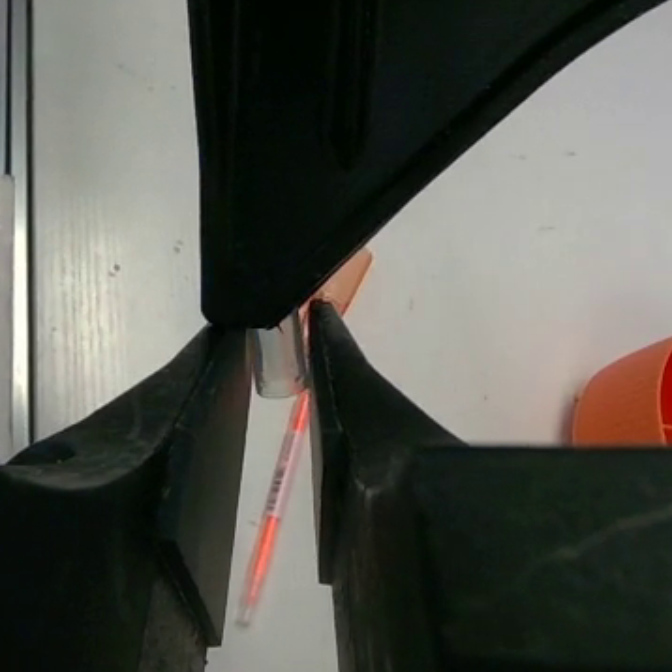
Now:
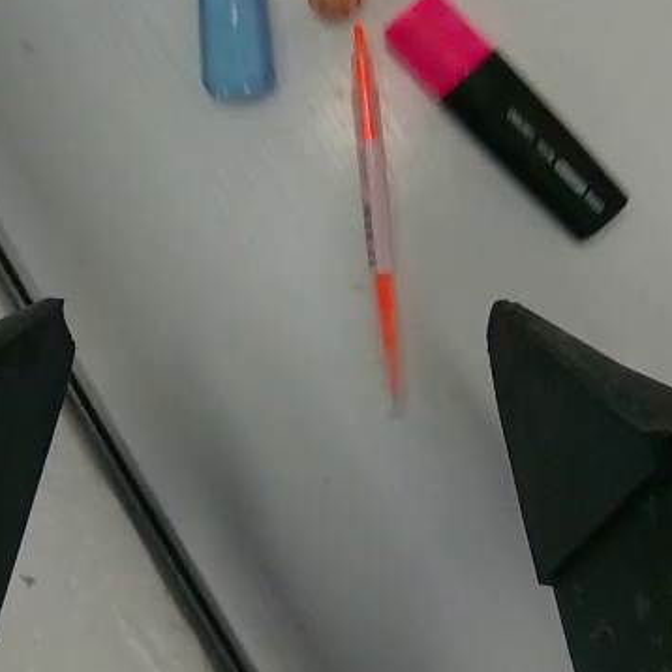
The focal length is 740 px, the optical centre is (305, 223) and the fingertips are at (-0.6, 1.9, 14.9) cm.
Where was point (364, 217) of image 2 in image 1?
[276, 476]
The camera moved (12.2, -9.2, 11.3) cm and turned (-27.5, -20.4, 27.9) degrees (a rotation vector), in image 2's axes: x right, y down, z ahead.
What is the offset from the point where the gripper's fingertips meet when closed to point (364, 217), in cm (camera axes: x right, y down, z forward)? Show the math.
In image 1: (276, 476)
Lens distortion: small
With the camera's turn undone = (276, 476) rotated by (27.5, 20.4, -27.9) degrees = (578, 42)
Shift in x = 578 - 364 = 214 px
Pixels from centre = 578 - 305 = 273 px
Depth = (focal length · move right - pixels from centre · move ahead) / shift = (740 · 12.2 - 273 · 11.3) / 214 = (9028 - 3084.9) / 214 = 5943.1 / 214 = 27.8 cm
Right of the camera = (x - centre x) · depth / focal length = (364 - 305) · 27.8 / 740 = 2.2 cm
Down from the camera = (y - centre y) · depth / focal length = (217 - 223) · 27.8 / 740 = -0.2 cm
Offset = (right, down, depth) - fingertips = (2.2, -0.2, 27.8) - (-0.6, 1.9, 14.9) = (2.8, -2.1, 12.9) cm
Is that point where the fingertips would close? no
